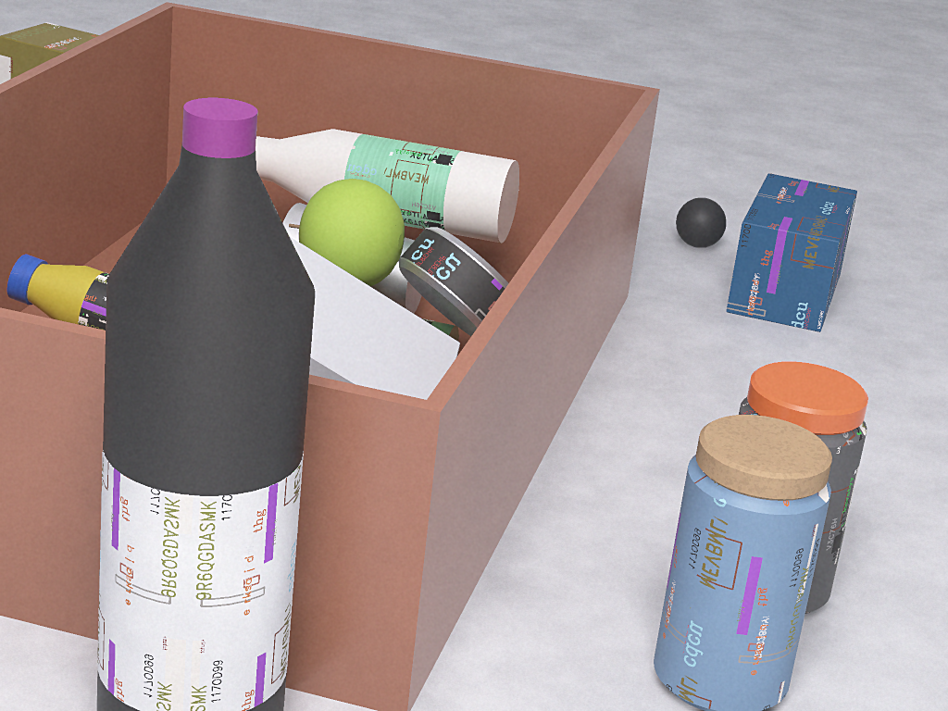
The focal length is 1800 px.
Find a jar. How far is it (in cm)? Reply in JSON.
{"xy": [742, 563], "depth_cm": 88.0}
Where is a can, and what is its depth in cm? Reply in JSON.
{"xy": [452, 278], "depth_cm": 114.9}
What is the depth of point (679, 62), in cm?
209.9
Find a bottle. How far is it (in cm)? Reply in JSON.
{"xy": [203, 435], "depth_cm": 74.7}
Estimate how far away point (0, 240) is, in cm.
121.9
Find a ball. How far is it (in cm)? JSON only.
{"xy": [701, 222], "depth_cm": 151.6}
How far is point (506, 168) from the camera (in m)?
1.273
